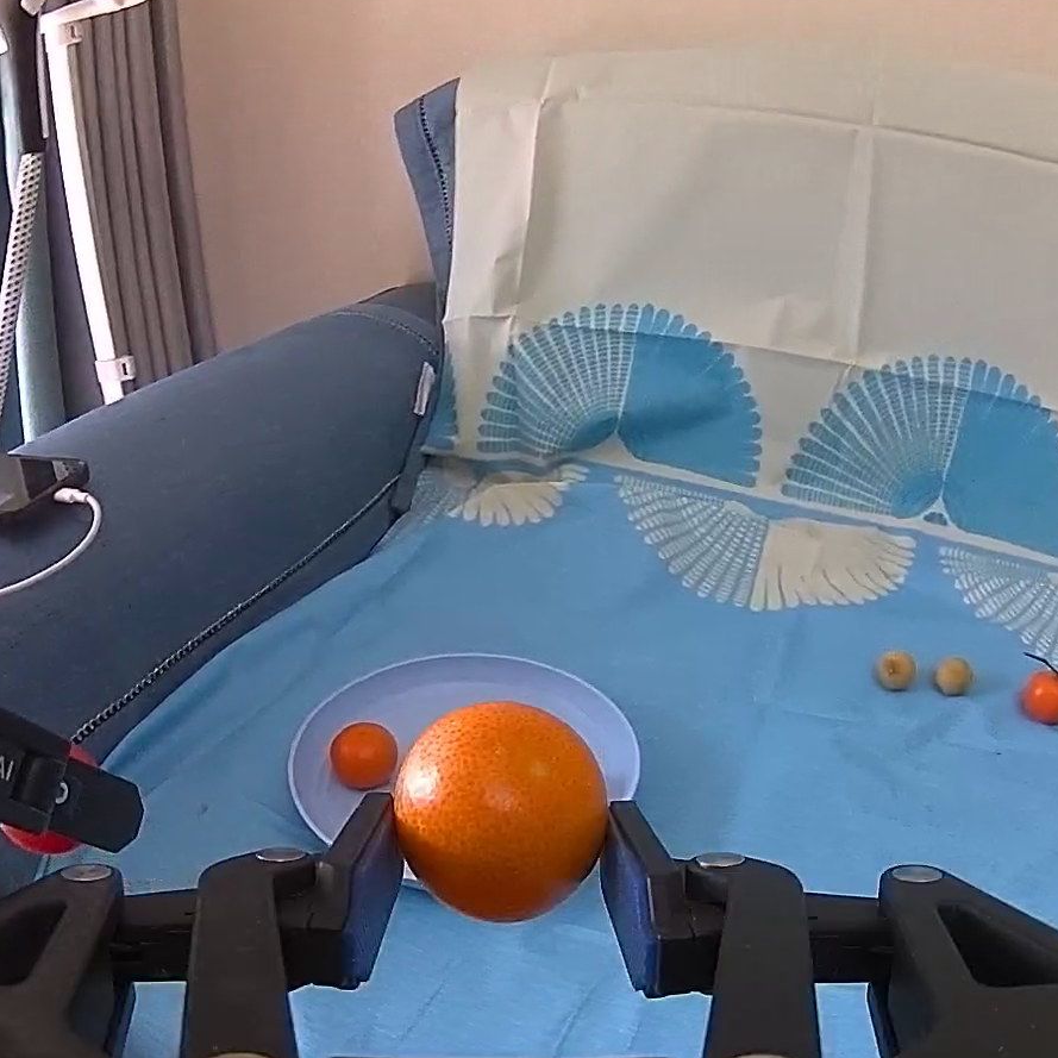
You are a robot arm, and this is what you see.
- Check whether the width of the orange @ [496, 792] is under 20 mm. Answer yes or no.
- No.
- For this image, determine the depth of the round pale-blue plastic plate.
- 553 mm.
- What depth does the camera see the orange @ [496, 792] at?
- 122 mm.
